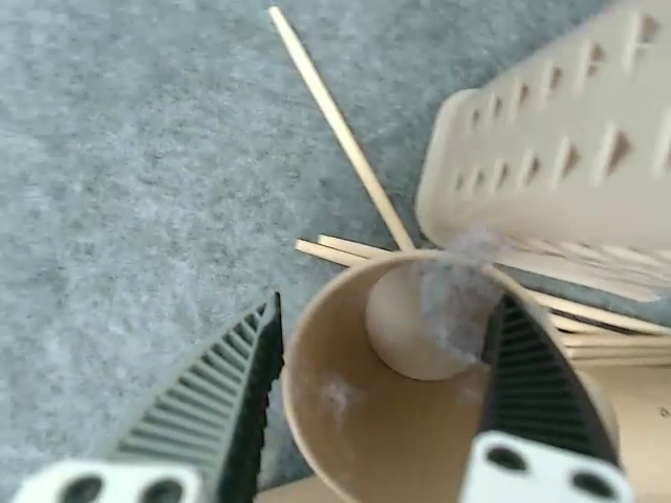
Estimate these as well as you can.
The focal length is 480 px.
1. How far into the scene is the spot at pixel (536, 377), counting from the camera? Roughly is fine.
The spot at pixel (536, 377) sits about 4 inches away.
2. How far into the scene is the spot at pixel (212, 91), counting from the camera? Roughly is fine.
The spot at pixel (212, 91) sits about 7 inches away.
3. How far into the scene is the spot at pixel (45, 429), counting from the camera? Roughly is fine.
The spot at pixel (45, 429) sits about 8 inches away.
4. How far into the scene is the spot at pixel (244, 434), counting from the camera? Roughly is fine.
The spot at pixel (244, 434) sits about 4 inches away.
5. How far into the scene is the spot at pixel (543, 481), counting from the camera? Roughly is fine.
The spot at pixel (543, 481) sits about 3 inches away.
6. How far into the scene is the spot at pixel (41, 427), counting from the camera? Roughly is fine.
The spot at pixel (41, 427) sits about 8 inches away.
